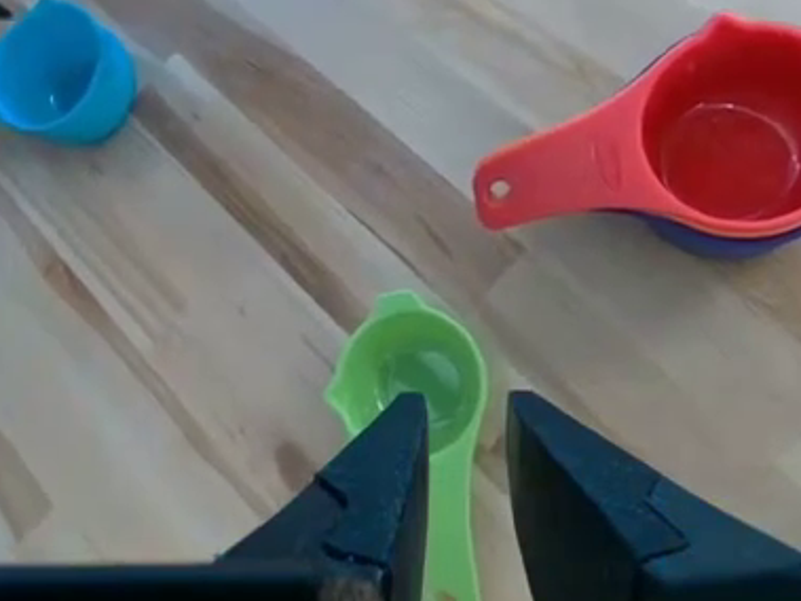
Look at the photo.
<question>Does the light blue cup @ 49,81 lie closer than 200 millimeters to the tips of the claw? Return a boolean.</question>
<answer>false</answer>
<question>From where the fingers are now, what move reaches the red cup @ 725,149? Give all three directions. In millimeters, please. Count right and up and forward as positive.</question>
<answer>(121, 15, 195)</answer>
<question>Estimate the distance between the fingertips and the green measuring cup @ 411,352. In millimeters, please.</question>
<answer>205</answer>
